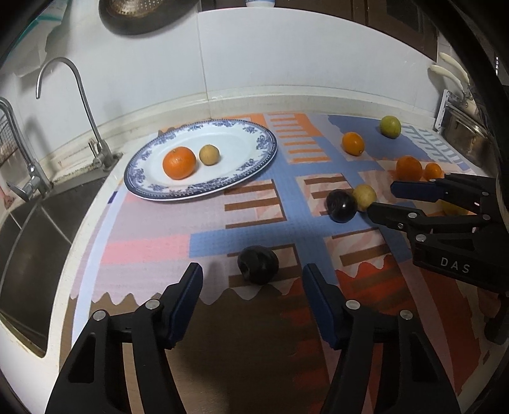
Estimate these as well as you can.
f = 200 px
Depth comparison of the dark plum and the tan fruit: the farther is the tan fruit.
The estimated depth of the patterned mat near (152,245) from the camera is 16.0 cm.
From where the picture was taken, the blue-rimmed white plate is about 23.0 cm away.
